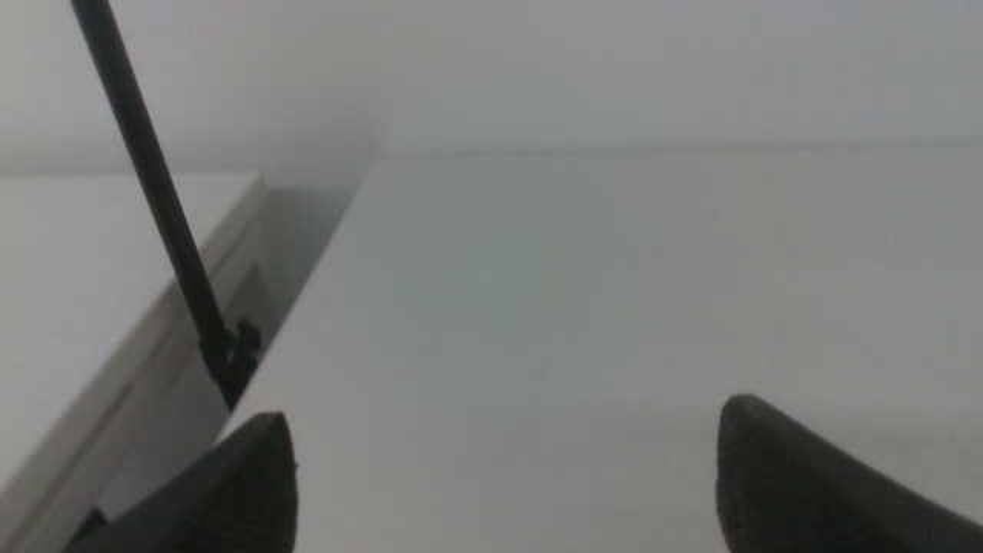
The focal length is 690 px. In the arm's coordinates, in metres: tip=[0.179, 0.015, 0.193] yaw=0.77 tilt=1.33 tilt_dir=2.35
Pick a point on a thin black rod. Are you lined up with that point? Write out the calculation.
Thin black rod: pixel (154, 200)
Going straight down, the gripper lands: below the image
Gap right in the image ≈ -0.231 m
Gap up in the image ≈ 0.327 m
Image right, in the arm's axes = (cos(yaw), sin(yaw)) = (cos(0.77), sin(0.77)) = (0.718, 0.696)
Image up, in the arm's axes = (-sin(yaw), cos(yaw)) = (-0.696, 0.718)
Move = gap right * image right + gap up * image up = -0.231 * (0.718, 0.696) + 0.327 * (-0.696, 0.718) = (-0.393, 0.074) m
Target = tip + move = (0.179, 0.015) + (-0.393, 0.074) = (-0.214, 0.089) m
Length of the move = sqrt((-0.393)^2 + 0.074^2) = 0.400 m
Lined up (within 0.02 m)? 0.400 >= 0.02, so no
